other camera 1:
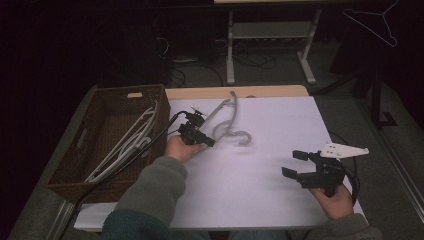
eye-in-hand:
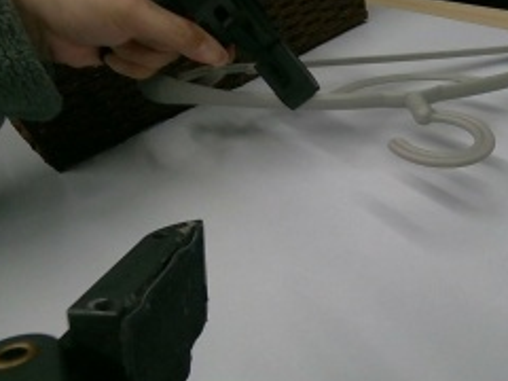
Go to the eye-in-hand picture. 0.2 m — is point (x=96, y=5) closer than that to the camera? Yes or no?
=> No.
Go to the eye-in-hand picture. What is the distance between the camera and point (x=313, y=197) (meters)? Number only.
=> 0.306
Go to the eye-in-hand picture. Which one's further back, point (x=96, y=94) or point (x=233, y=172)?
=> point (x=96, y=94)
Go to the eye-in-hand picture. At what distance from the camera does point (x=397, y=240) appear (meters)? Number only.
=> 0.254
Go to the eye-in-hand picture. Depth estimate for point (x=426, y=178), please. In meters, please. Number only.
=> 0.288
